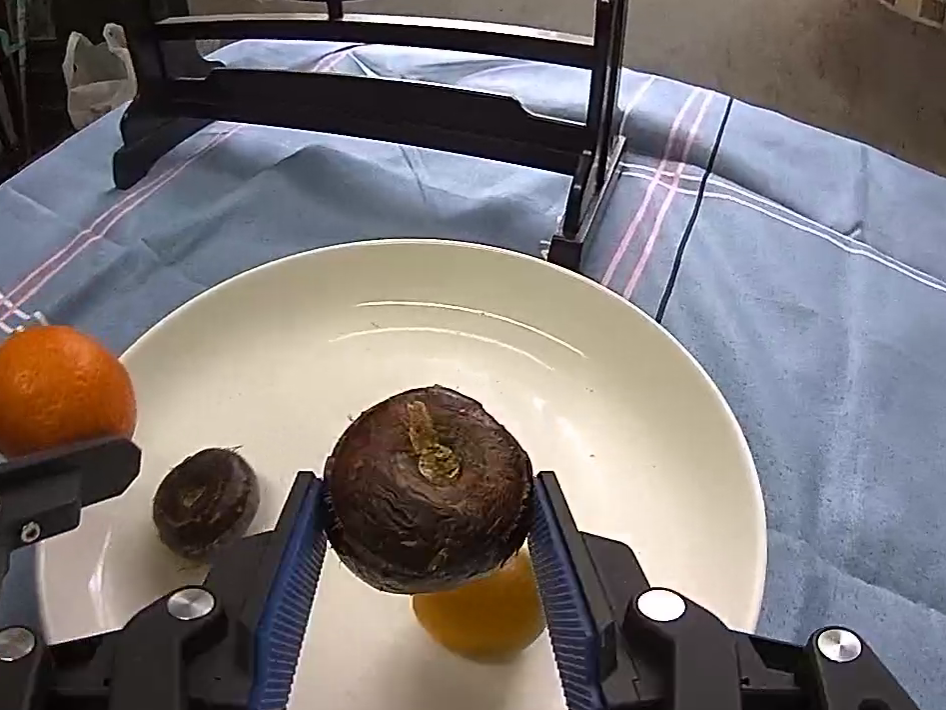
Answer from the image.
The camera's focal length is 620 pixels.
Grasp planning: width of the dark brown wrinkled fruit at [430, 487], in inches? 1.5 inches
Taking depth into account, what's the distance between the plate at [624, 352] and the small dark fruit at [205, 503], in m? 0.173 meters
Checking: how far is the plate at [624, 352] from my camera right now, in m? 0.246 meters
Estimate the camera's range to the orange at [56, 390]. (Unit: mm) 132 millimeters
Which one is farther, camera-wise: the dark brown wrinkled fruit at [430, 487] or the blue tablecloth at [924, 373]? The blue tablecloth
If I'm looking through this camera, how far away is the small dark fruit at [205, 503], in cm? 19.6 centimeters
